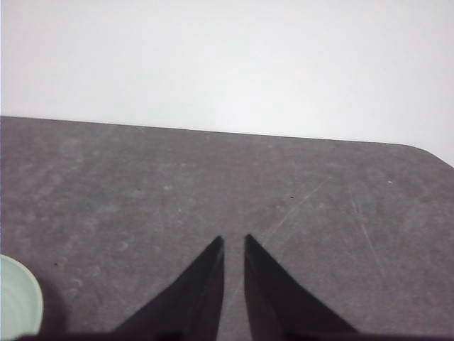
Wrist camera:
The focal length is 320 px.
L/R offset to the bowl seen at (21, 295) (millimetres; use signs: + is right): -174
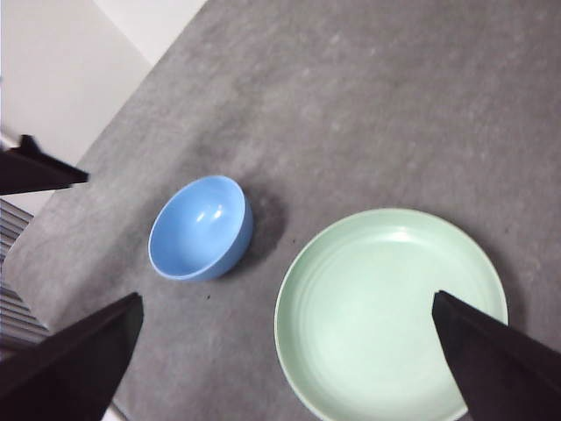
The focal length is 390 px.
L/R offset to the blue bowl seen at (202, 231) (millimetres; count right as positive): -112
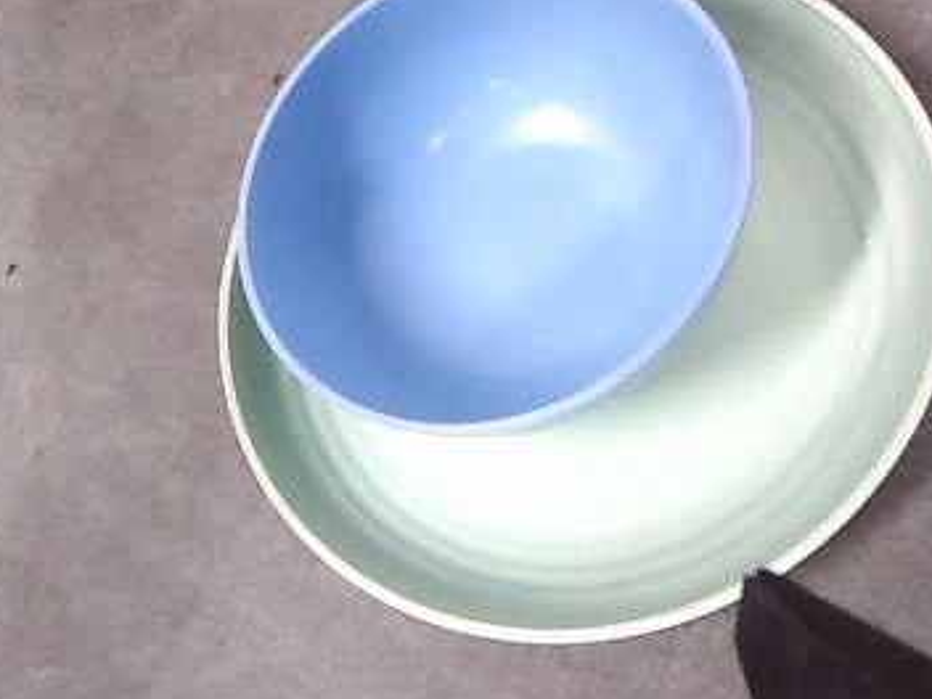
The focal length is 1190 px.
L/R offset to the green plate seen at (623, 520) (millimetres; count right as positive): 85
